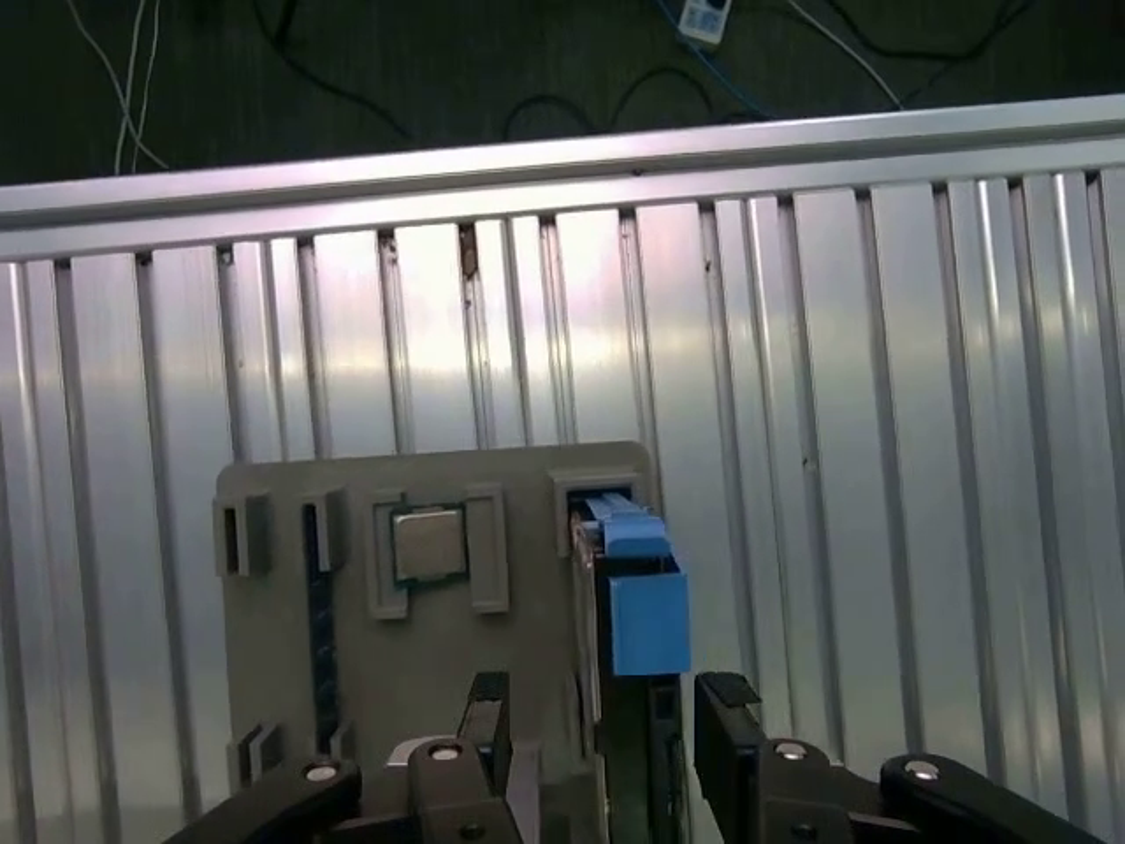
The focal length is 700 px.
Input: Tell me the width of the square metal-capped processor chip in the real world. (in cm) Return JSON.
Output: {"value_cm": 3.2}
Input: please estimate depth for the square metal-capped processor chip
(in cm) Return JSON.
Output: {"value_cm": 32.5}
